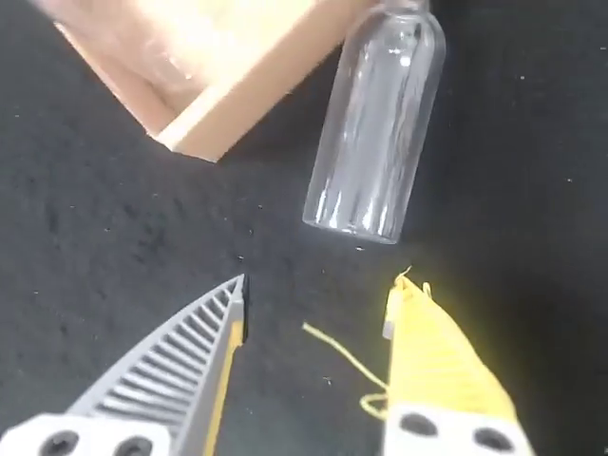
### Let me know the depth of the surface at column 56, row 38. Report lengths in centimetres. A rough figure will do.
24 centimeters

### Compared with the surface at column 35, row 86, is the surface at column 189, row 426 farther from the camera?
no

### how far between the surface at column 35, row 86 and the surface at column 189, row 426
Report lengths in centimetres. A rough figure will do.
23 centimeters

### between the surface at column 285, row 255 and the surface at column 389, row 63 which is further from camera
the surface at column 285, row 255

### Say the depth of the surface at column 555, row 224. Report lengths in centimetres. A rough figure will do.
19 centimeters

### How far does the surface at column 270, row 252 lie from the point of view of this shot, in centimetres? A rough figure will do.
21 centimeters

